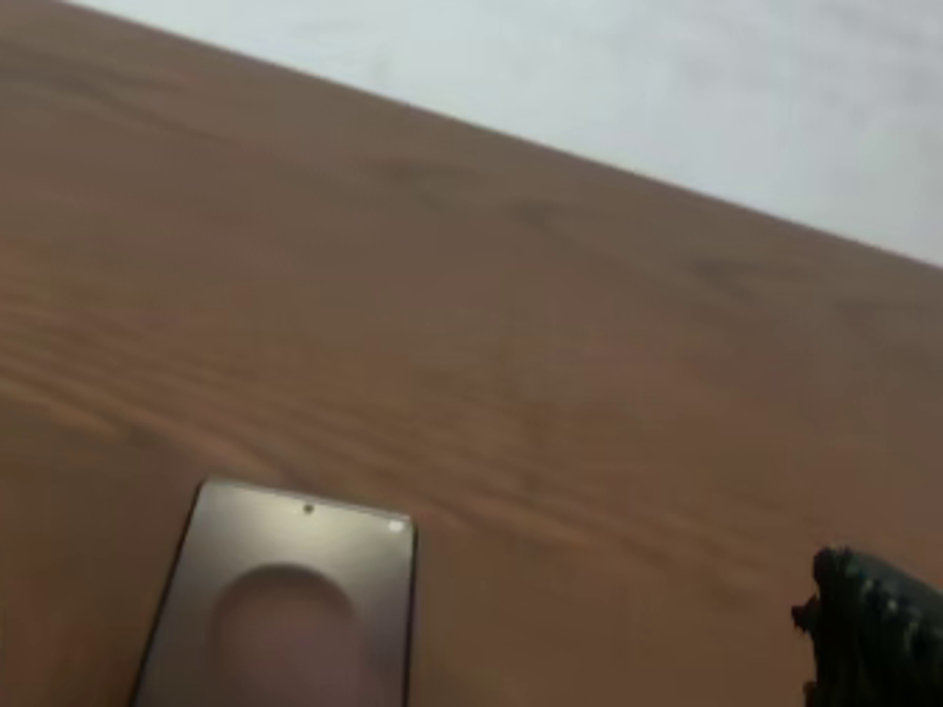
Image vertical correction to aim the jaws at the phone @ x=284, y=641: Down
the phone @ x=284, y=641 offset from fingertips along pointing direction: 13.1 cm
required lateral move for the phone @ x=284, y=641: Left
